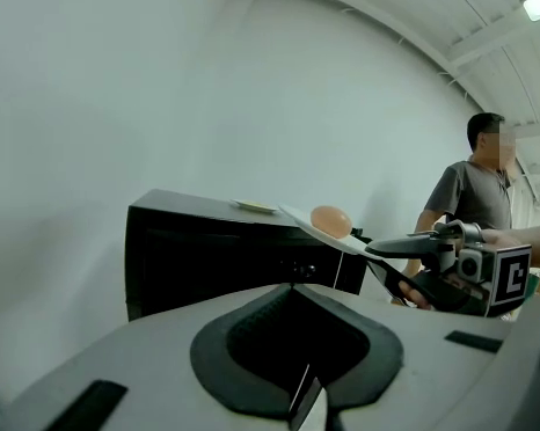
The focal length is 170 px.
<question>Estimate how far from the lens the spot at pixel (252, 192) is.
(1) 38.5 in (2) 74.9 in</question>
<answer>(1) 38.5 in</answer>
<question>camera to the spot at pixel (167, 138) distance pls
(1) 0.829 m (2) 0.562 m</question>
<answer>(1) 0.829 m</answer>
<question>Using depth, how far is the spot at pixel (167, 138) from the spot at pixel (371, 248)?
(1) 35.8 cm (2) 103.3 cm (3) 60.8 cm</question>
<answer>(2) 103.3 cm</answer>
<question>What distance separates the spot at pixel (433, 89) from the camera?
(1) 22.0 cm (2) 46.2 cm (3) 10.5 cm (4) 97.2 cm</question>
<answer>(4) 97.2 cm</answer>
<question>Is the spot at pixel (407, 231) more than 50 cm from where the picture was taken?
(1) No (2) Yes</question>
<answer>(2) Yes</answer>
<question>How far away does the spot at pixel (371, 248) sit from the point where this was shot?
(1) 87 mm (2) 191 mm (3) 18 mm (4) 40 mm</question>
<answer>(2) 191 mm</answer>
